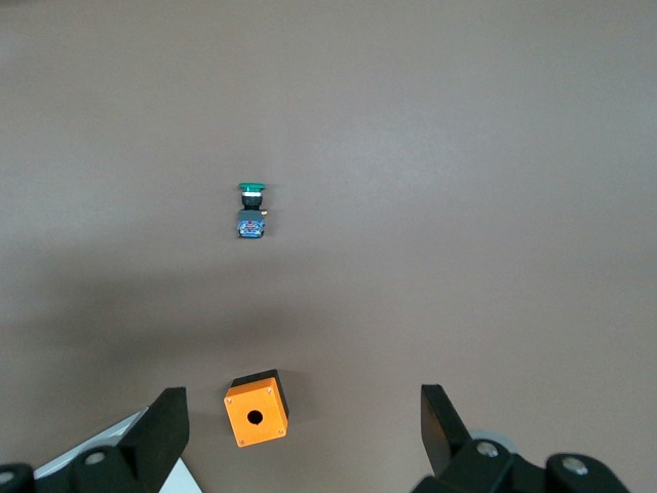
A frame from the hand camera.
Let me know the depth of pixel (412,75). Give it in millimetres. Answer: Close to 575 mm.
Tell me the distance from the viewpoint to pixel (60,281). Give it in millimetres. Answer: Roughly 600 mm.
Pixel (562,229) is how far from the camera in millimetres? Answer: Estimated at 606 mm.
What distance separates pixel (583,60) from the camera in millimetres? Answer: Approximately 576 mm.
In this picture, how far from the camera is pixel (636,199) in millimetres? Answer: The depth is 601 mm.
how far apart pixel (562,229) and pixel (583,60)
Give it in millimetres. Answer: Roughly 249 mm.
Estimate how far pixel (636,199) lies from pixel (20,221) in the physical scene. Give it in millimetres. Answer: ~933 mm
